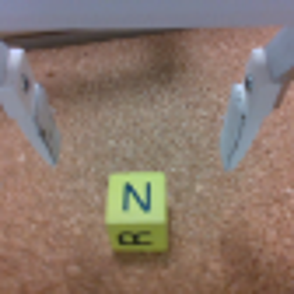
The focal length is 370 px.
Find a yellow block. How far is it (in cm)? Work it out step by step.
Location: (138, 211)
Edge pixels: (136, 173), (136, 250)
Size in pixels = 250 - 173 = 77 px
Physical size: about 4.5 cm
Depth = focal length * physical size / size in pixels = 370 * 4.5 / 77 = 21.6 cm
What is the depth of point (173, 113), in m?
0.301
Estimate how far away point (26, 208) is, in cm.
24.8
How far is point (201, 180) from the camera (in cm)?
25.6
